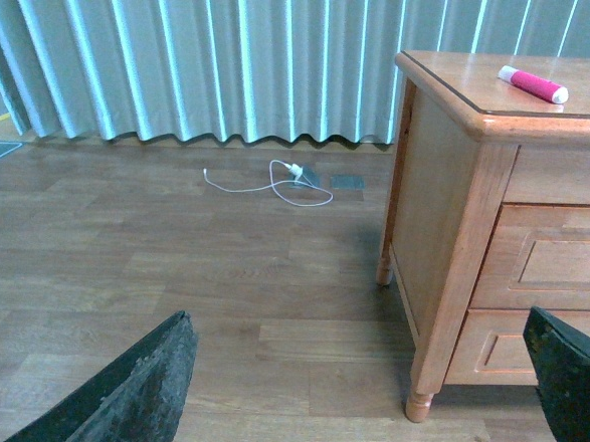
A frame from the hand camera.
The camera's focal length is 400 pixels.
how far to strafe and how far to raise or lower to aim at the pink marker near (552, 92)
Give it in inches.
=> 8.9 to the right, then 0.2 up
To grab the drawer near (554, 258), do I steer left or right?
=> right
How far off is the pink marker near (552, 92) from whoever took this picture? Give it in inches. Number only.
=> 15.5
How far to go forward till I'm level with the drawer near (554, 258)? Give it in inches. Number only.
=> 12.3
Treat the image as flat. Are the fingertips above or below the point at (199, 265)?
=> below
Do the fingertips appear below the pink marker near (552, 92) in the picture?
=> yes
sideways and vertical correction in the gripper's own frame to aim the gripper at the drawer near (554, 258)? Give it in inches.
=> 10.5 to the right, then 6.8 down
